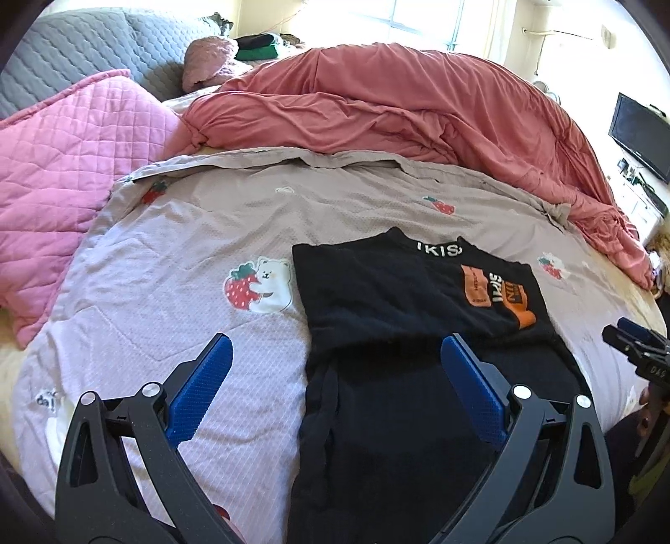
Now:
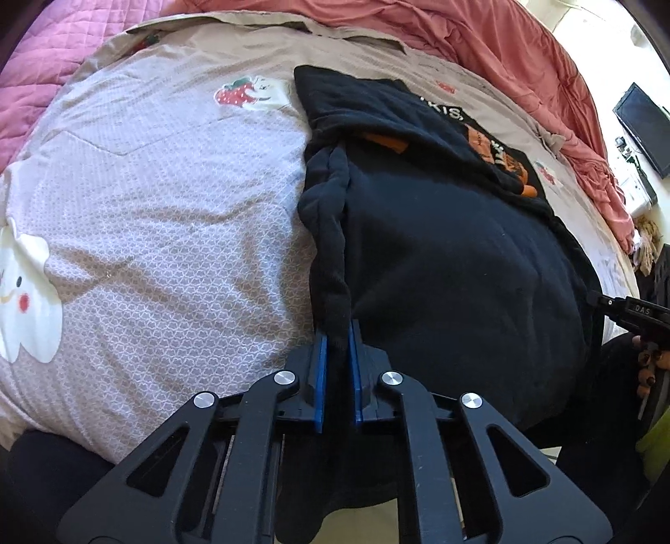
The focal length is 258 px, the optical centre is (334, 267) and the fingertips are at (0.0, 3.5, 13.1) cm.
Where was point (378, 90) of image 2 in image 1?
[371, 269]
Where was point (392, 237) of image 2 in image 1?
[369, 459]
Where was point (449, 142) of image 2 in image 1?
[440, 317]
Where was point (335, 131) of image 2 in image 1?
[328, 350]
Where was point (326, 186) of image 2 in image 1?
[317, 420]
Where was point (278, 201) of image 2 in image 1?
[286, 430]
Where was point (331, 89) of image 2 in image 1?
[326, 284]
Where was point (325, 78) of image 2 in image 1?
[321, 264]
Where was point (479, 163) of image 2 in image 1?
[470, 329]
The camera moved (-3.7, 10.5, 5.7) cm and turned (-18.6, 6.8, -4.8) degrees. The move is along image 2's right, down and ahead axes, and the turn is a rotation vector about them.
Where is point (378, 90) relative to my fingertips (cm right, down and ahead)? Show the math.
Match in image 1: (371, 269)
Lens distortion: too large to triangulate
Depth by eye ≈ 23.5 cm
Right of the camera ≈ 4.9 cm
Down from the camera ≈ -19.7 cm
From the fingertips = (right, down, depth) − fingertips = (4.9, -19.7, 23.5) − (0.0, 3.5, 13.1) = (4.9, -23.2, 10.4) cm
Would closing now pinch that exact spot? no
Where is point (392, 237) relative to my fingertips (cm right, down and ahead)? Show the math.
Match in image 1: (369, 459)
Lens distortion: too large to triangulate
Depth by eye ≈ 13.6 cm
Right of the camera = (x − centre x) × depth / focal length = (392 − 334) × 13.6 / 258 = 3.1 cm
Down from the camera = (y − centre y) × depth / focal length = (237 − 267) × 13.6 / 258 = -1.6 cm
From the fingertips = (right, down, depth) − fingertips = (3.1, -1.6, 13.6) − (0.0, 3.5, 13.1) = (3.1, -5.1, 0.5) cm
Would closing now pinch that exact spot? no
